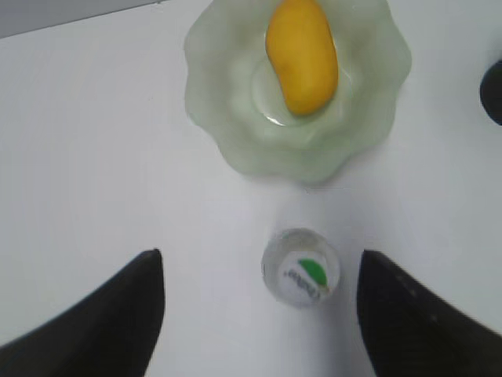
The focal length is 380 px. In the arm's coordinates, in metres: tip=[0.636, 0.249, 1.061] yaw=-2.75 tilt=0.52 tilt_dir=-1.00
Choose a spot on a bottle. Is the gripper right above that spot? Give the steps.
Bottle: at (300, 265)
Where the gripper would land: (274, 254)
Gap right in the picture ≈ 0.016 m
Gap up in the picture ≈ -0.006 m
Picture right, in the arm's axes = (cos(yaw), sin(yaw)) = (cos(-2.75), sin(-2.75)) = (-0.924, -0.382)
Picture up, in the arm's axes = (-sin(yaw), cos(yaw)) = (0.382, -0.924)
Move = gap right × picture right + gap up × picture up = 0.016 × (-0.924, -0.382) + (-0.006) × (0.382, -0.924) = (-0.017, -0.001) m
New position = tip + move = (0.636, 0.249) + (-0.017, -0.001) = (0.619, 0.248) m
Distance to move = √((-0.017)² + (-0.001)²) = 0.017 m
Lined up (within 0.02 m)? 0.017 < 0.02, so yes
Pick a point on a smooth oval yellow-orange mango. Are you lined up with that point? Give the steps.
Smooth oval yellow-orange mango: at (300, 47)
Where the gripper would land: (274, 254)
Gap right in the picture ≈ 0.020 m
Gap up in the picture ≈ 0.181 m
Picture right, in the arm's axes = (cos(yaw), sin(yaw)) = (cos(-2.75), sin(-2.75)) = (-0.924, -0.382)
Picture up, in the arm's axes = (-sin(yaw), cos(yaw)) = (0.382, -0.924)
Move = gap right × picture right + gap up × picture up = 0.020 × (-0.924, -0.382) + 0.181 × (0.382, -0.924) = (0.051, -0.175) m
New position = tip + move = (0.636, 0.249) + (0.051, -0.175) = (0.687, 0.074) m
Distance to move = √(0.051² + (-0.175)²) = 0.182 m
Lined up (within 0.02 m)? 0.182 ≥ 0.02, so no
